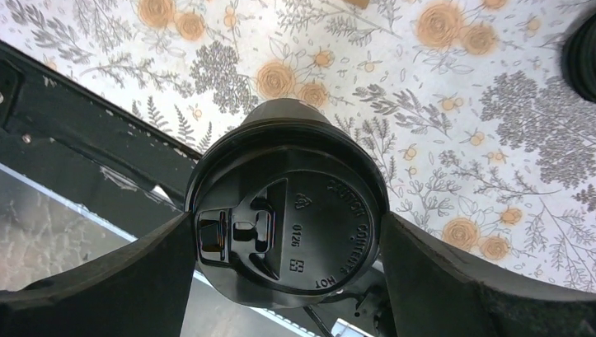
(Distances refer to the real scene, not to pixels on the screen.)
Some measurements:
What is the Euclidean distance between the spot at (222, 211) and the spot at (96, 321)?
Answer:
around 0.070 meters
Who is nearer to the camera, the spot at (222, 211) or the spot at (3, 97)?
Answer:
the spot at (222, 211)
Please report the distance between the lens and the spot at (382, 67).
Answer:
around 0.367 meters
